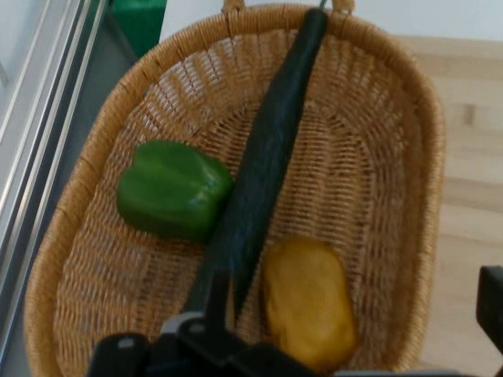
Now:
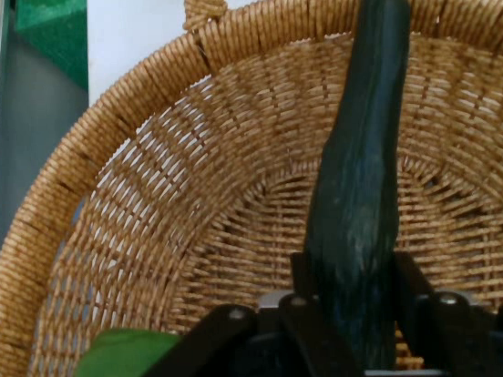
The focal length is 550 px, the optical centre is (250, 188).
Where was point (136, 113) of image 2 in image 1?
[188, 48]
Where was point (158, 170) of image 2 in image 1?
[190, 85]
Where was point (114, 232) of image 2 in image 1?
[160, 112]
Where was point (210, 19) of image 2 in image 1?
[234, 8]
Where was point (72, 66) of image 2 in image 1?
[140, 48]
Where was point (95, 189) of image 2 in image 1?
[157, 83]
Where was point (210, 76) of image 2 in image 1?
[229, 38]
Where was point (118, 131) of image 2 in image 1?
[176, 55]
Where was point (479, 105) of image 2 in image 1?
[360, 81]
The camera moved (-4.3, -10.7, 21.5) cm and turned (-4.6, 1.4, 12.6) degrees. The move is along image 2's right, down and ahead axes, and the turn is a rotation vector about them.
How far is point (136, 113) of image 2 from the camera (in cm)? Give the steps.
In image 1: (188, 48)
Lens distortion: small
Without the rotation = (188, 48) rotated by (4.6, -1.4, -12.6) degrees = (138, 19)
Shift in y = 19 - 113 = -94 px
Pixels from centre = 19 - 188 = -169 px
Depth = (focal length * move down - pixels from centre * move ahead) / shift = (550 * (-10.7) - (-169) * 21.5) / (-94) = (-5885 - (-3633.5)) / (-94) = -2251.5 / (-94) = 24.0 cm
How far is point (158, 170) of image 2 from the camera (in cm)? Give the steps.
In image 1: (190, 85)
Lens distortion: small
Without the rotation = (190, 85) rotated by (4.6, -1.4, -12.6) degrees = (149, 56)
Shift in y = 56 - 170 = -114 px
Pixels from centre = 56 - 188 = -132 px
Depth = (focal length * move down - pixels from centre * move ahead) / shift = (550 * (-10.7) - (-132) * 21.5) / (-114) = (-5885 - (-2838)) / (-114) = -3047 / (-114) = 26.7 cm
